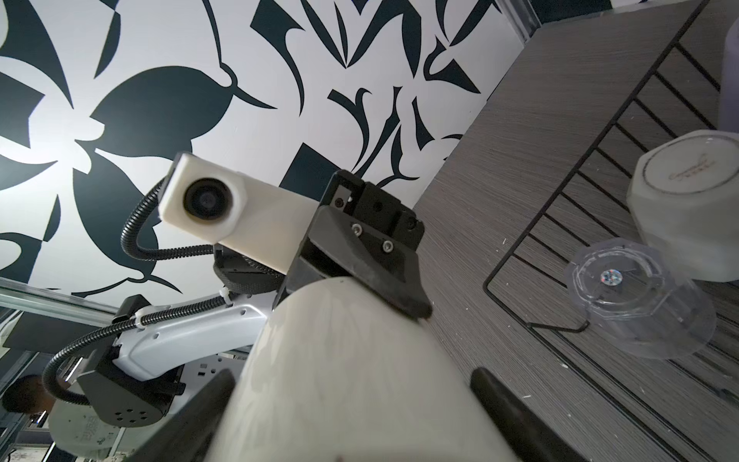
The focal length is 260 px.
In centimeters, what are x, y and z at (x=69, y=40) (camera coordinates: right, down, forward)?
(-42.3, -26.8, 38.2)

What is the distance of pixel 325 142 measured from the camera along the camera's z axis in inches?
21.66

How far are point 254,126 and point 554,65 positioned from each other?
0.55 m

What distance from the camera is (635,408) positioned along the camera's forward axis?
0.25 m

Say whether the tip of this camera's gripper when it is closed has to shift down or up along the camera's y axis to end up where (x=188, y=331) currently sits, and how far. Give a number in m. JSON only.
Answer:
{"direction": "down", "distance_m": 0.050}

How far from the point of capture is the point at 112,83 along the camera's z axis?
0.42m

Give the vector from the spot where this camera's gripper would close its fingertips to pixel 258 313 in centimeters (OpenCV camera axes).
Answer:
(-10.6, 3.1, 18.5)

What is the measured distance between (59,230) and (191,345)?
17.05 inches

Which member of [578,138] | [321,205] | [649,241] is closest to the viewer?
[321,205]

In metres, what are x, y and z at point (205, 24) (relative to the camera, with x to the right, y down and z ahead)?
(-0.242, -0.315, 0.417)

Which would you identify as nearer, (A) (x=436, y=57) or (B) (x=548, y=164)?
(B) (x=548, y=164)

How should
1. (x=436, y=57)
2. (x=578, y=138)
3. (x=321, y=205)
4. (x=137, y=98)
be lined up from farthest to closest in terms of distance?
(x=436, y=57) > (x=137, y=98) > (x=578, y=138) > (x=321, y=205)

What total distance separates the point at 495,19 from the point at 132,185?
30.70 inches

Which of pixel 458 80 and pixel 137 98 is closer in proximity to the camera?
pixel 137 98

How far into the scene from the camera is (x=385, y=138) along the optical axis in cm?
58.1

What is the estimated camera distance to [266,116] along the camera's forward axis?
49.8 centimetres

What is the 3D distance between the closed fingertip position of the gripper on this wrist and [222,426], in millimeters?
44

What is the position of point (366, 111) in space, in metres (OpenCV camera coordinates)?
(0.024, -0.240, 0.545)

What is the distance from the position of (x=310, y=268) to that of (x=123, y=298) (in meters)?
0.68

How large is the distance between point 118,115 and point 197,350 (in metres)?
0.40

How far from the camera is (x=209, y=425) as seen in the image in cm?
7.5

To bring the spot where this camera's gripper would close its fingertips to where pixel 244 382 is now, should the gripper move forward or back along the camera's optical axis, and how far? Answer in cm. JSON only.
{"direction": "back", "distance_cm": 2.0}

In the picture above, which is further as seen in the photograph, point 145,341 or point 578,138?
point 578,138

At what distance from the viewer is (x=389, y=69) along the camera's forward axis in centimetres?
52.1

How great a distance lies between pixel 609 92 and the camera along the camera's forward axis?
0.37 m

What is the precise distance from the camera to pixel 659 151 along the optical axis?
19.7 cm

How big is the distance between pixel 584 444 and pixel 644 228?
0.24 meters
